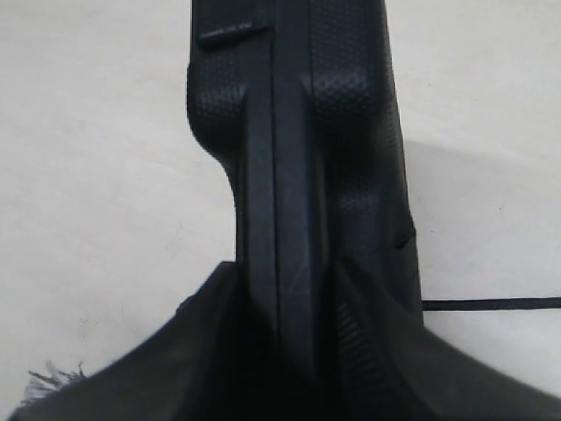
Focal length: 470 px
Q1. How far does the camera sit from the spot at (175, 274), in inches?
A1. 13.6 in

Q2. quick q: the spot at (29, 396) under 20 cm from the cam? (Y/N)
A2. N

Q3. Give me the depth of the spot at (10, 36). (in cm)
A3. 46.1 cm

